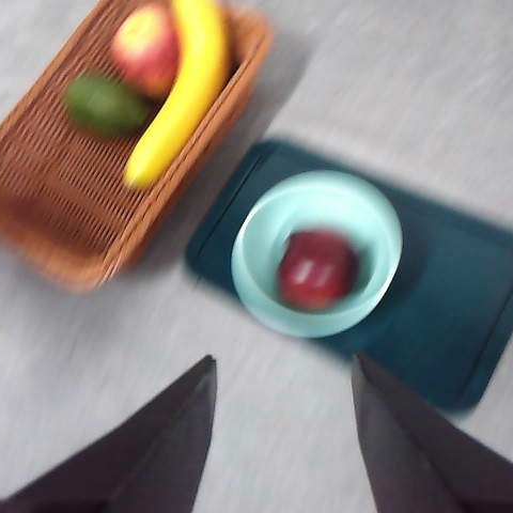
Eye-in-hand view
(1) In the camera image, with column numbers increasing leftward, does the banana located at (201, 26) have a smaller or larger column number than the gripper?
Solution: larger
(2) I want to add a text label beside the banana located at (201, 26) on its side away from the gripper. Should it go to the left or right of the banana located at (201, 26)?
Solution: left
(3) If the left and right halves of the photo were swapped, would the part of the wicker basket located at (42, 186) end up in the right half?
Solution: yes
